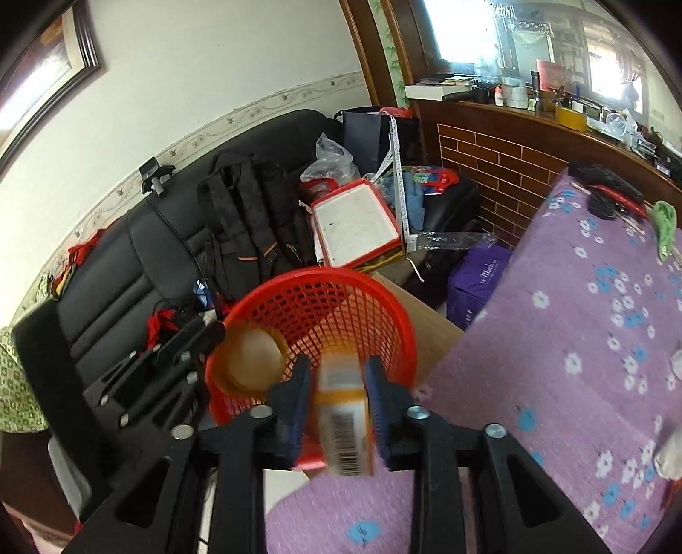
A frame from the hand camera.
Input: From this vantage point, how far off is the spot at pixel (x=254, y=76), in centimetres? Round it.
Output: 87 cm.
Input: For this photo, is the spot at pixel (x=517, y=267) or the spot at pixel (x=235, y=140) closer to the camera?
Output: The spot at pixel (x=517, y=267).
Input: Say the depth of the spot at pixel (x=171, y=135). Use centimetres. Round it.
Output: 82 cm.
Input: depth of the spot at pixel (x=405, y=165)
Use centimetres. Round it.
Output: 98 cm.
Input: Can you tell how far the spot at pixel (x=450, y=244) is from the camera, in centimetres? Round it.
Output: 72 cm.
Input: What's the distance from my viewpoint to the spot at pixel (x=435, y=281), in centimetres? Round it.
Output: 82 cm.
